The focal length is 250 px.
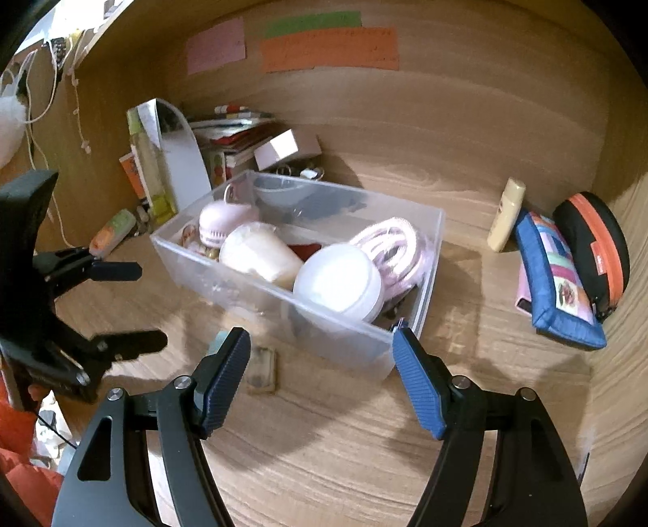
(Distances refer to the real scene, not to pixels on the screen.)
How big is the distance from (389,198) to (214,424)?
9.59 inches

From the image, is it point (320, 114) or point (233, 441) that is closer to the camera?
point (233, 441)

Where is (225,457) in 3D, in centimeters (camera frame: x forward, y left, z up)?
(13.8, 7.0, -14.0)

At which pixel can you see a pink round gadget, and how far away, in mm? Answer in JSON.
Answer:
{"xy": [221, 226], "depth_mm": 211}

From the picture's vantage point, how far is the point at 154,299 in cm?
25.5

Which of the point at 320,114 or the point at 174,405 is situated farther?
the point at 320,114

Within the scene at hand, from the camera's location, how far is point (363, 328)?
0.137 metres

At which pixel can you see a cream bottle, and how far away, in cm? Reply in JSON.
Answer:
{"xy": [259, 253], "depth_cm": 20.1}

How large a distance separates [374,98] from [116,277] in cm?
36.8

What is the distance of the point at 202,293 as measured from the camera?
251 mm

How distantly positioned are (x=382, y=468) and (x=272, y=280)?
0.164 metres

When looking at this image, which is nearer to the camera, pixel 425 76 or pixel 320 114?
pixel 425 76

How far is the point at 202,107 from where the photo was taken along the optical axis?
37.3cm

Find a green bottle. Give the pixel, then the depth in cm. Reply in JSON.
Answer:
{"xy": [148, 161], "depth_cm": 31.6}

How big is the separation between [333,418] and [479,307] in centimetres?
18.5

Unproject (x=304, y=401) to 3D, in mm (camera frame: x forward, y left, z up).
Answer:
(174, 12, -102)

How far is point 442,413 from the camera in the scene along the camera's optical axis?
0.060 metres

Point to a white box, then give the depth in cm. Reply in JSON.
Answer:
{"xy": [280, 147], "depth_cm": 30.6}

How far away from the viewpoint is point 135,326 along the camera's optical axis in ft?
0.742

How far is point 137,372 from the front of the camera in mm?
185

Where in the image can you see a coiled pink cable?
[395, 243]

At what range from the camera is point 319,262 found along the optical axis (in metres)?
0.190

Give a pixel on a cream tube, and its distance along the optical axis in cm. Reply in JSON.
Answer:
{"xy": [506, 214], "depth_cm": 24.4}
